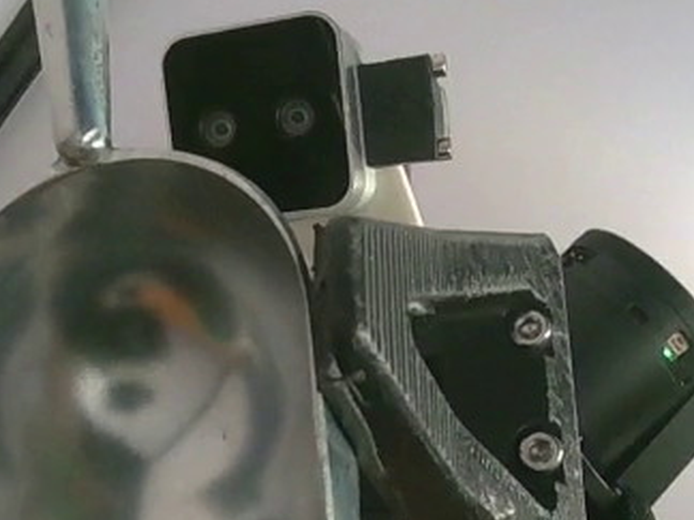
**How much farther from the viewer is the point at <686, 52> than the point at <459, 396>?**
543 mm

**the camera and the point at <121, 163> more than 50 mm apart? Return a boolean.**
true

**Calculate the distance from the point at <686, 52> to the point at <108, 467>.**
668 mm

**What depth does the camera see the point at <459, 272> at?**
116 mm

**How far off is the point at <172, 202> from whoever took this picture?**
109 mm

**I'm checking: the point at <157, 381> further than 60 mm from the camera? Return a boolean.**
true

**distance camera the point at <108, 467>**
111 mm

